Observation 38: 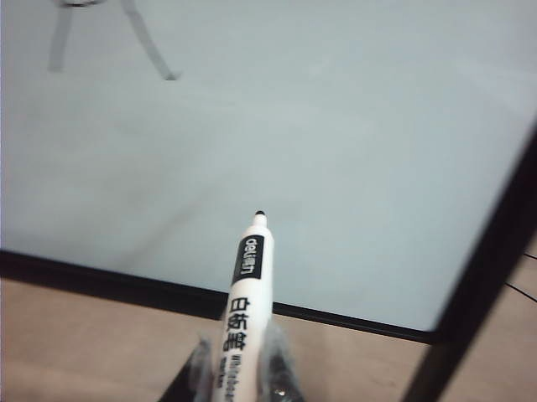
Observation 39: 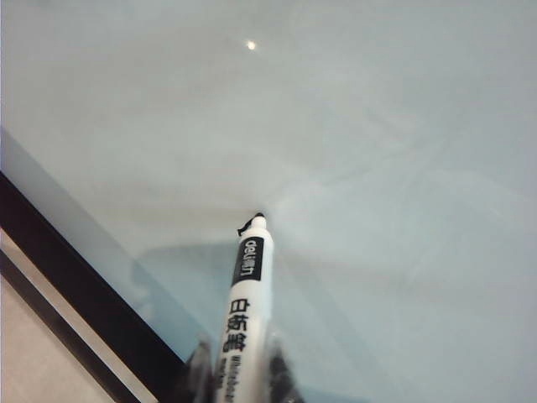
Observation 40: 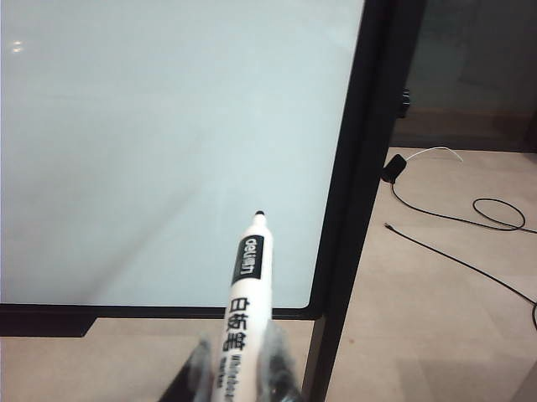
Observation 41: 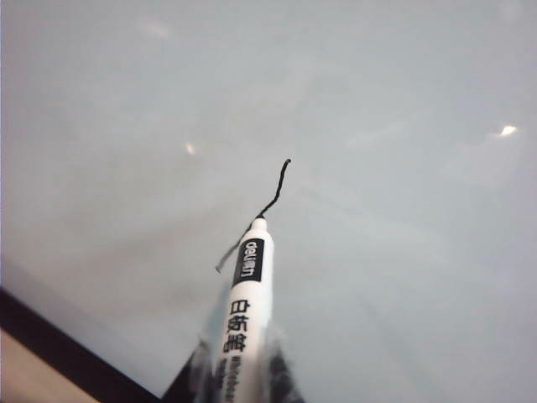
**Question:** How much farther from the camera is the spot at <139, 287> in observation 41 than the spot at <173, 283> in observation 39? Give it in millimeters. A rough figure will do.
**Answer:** 70

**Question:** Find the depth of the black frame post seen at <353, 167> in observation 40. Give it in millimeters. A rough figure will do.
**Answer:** 301

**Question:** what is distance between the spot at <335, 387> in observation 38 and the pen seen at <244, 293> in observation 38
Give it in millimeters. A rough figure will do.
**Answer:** 1127

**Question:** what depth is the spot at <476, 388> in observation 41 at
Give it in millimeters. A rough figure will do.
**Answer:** 247

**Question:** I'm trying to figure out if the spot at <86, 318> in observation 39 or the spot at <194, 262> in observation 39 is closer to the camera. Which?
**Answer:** spot at <194, 262> in observation 39

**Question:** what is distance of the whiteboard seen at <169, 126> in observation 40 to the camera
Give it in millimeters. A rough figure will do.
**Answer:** 288

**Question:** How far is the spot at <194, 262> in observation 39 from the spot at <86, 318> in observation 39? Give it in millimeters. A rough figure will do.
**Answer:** 185

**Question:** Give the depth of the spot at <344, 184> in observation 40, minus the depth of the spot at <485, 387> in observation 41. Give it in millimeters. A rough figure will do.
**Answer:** 66

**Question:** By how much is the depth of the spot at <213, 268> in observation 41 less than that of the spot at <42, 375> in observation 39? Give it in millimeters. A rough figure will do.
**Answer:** 610

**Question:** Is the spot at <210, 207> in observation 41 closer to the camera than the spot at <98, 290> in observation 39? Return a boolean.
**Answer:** true

